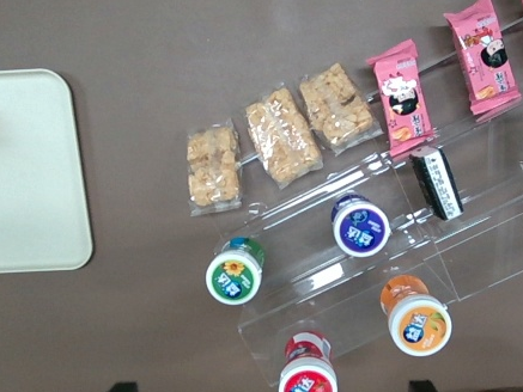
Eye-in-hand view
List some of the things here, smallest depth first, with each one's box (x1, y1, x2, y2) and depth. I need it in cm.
- white round object: [389, 294, 452, 356]; 41.3 cm
- small round yogurt cup: [381, 275, 452, 356]; 41.4 cm
- small round yogurt cup: [332, 194, 391, 257]; 46.0 cm
- pink snack packet: [367, 39, 434, 157]; 52.8 cm
- packaged rice cracker: [299, 63, 382, 154]; 55.7 cm
- packaged rice cracker: [245, 87, 323, 189]; 57.0 cm

